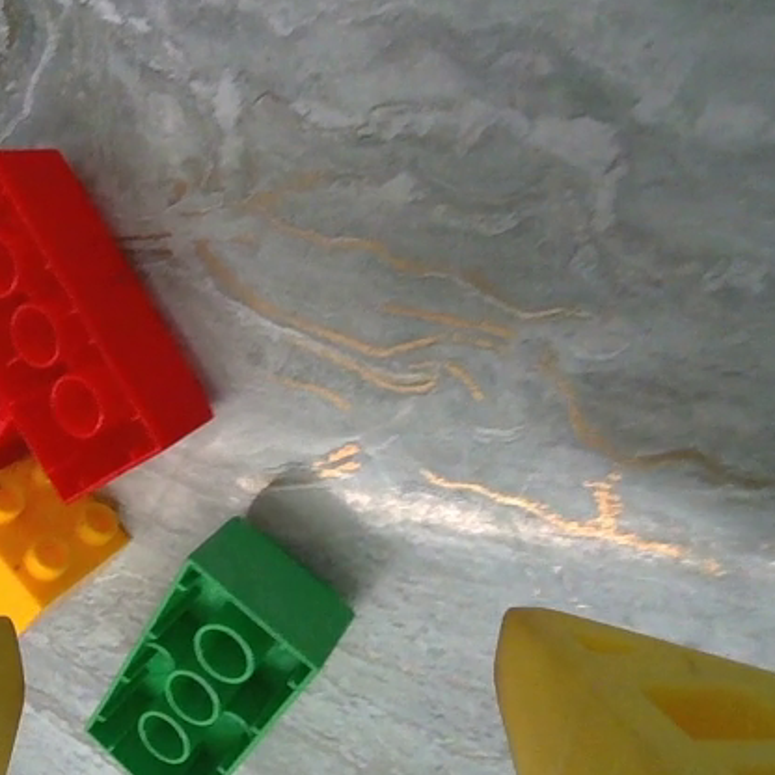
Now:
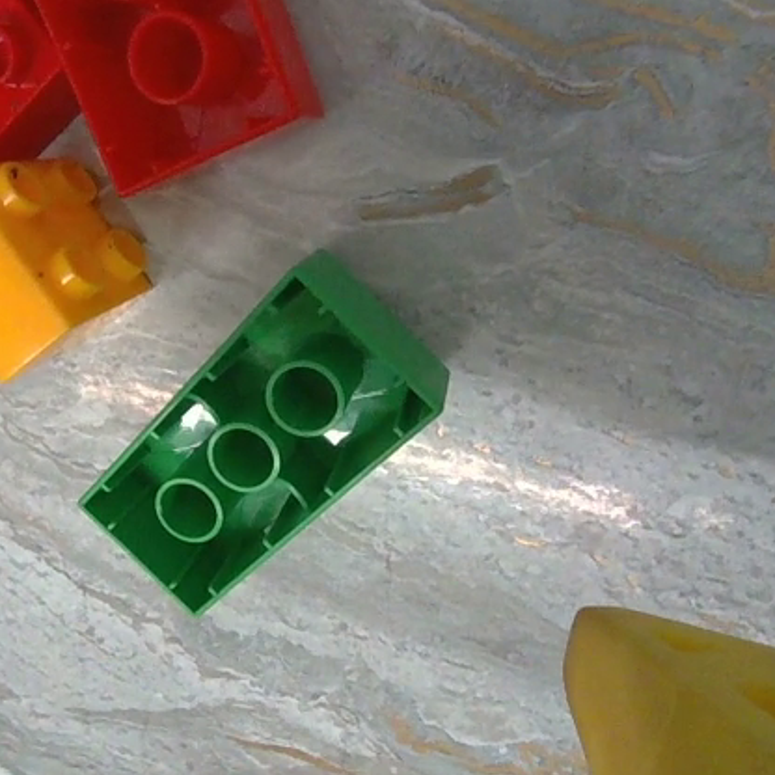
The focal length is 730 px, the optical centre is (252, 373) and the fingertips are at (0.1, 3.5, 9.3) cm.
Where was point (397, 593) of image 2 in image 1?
out of view
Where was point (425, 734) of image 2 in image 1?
out of view
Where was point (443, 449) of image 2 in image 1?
[377, 671]
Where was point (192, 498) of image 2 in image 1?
[164, 728]
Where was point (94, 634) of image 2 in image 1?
out of view
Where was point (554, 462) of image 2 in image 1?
[471, 685]
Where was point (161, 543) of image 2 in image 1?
[151, 763]
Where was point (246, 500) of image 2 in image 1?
[206, 729]
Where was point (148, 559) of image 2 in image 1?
out of view
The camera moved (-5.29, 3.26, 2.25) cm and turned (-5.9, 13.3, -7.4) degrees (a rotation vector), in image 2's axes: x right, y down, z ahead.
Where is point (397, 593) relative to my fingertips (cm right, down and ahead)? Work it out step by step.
In image 1: out of view, so can't triangulate
Estimated depth: about 14.9 cm
Right of the camera = (x - centre x) * depth / focal length = (397 - 252) * 14.9 / 730 = 3.0 cm
Down from the camera = (y - centre y) * depth / focal length = (593 - 373) * 14.9 / 730 = 4.5 cm
From the fingertips = (right, down, depth) - fingertips = (3.0, 4.5, 14.9) - (0.1, 3.5, 9.3) = (2.9, 1.0, 5.6) cm
Is that point where the fingertips would close? no
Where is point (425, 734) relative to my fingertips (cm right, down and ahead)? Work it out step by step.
In image 1: out of view, so can't triangulate
Estimated depth: about 15.8 cm
Right of the camera = (x - centre x) * depth / focal length = (425 - 252) * 15.8 / 730 = 3.7 cm
Down from the camera = (y - centre y) * depth / focal length = (734 - 373) * 15.8 / 730 = 7.8 cm
From the fingertips = (right, down, depth) - fingertips = (3.7, 7.8, 15.8) - (0.1, 3.5, 9.3) = (3.6, 4.3, 6.5) cm
Is that point where the fingertips would close? no
